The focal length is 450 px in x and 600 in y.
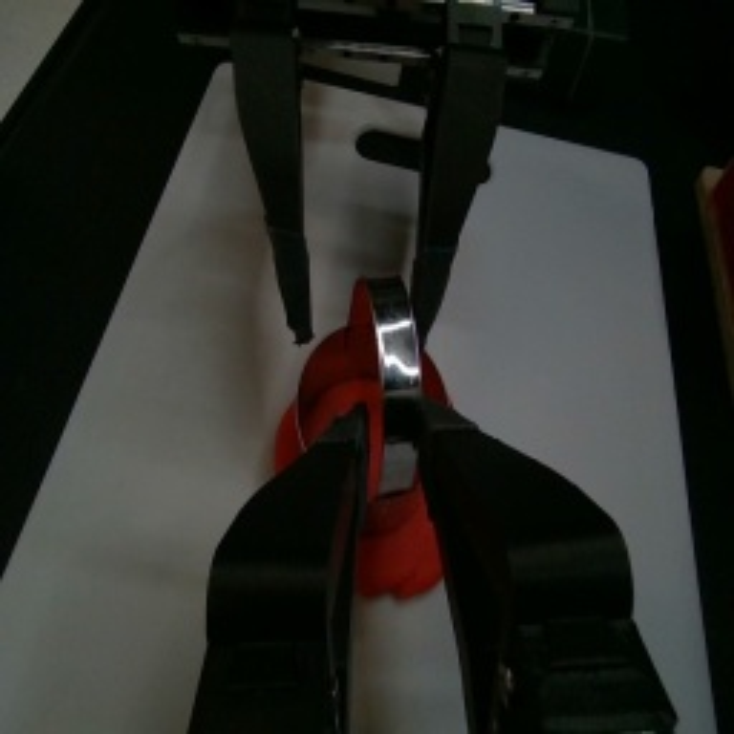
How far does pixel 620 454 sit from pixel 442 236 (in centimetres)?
12.4

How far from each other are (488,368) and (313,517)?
0.530 feet

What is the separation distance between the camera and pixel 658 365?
9.13 inches

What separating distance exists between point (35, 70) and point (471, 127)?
289mm

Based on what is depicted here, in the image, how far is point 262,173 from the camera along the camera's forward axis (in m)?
0.153

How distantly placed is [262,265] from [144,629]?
0.456 ft

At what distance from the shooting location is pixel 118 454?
195 millimetres

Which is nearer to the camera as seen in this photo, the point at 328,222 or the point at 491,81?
the point at 491,81

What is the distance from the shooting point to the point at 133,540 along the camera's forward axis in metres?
0.182

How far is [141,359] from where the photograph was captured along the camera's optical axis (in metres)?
0.214

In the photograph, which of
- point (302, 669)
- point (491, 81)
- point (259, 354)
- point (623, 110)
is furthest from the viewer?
point (623, 110)

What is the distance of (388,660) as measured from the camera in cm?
17.0

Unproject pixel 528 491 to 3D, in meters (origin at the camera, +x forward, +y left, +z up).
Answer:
(0.085, -0.031, -0.018)

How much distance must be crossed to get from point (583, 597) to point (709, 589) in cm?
17.0

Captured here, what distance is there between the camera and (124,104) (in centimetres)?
28.4

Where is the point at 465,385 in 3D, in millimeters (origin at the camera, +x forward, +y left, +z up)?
(220, -50, -7)

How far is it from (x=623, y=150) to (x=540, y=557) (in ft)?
0.984

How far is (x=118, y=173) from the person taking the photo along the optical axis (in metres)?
0.261

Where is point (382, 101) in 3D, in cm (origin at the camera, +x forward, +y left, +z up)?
(29.9, -1.2, 13.3)

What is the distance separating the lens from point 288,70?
14.4cm

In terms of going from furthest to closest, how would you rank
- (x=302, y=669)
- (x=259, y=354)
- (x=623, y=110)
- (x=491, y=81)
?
(x=623, y=110) > (x=259, y=354) > (x=491, y=81) > (x=302, y=669)

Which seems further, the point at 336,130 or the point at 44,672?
the point at 336,130

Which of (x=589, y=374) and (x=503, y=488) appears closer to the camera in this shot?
(x=503, y=488)
